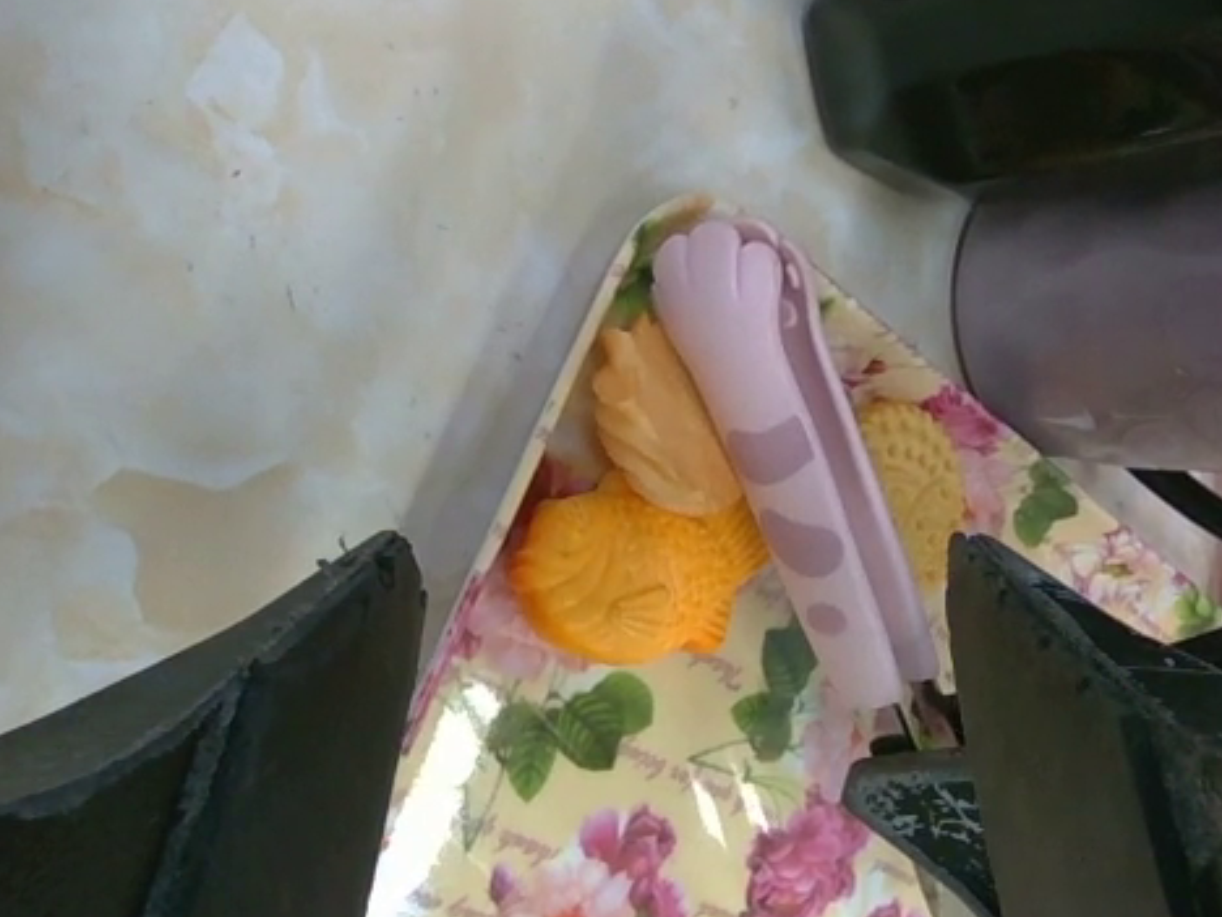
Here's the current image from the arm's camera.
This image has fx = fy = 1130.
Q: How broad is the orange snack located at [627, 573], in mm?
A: 29
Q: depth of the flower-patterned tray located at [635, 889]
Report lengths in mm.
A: 231
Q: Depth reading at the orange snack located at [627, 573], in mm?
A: 208
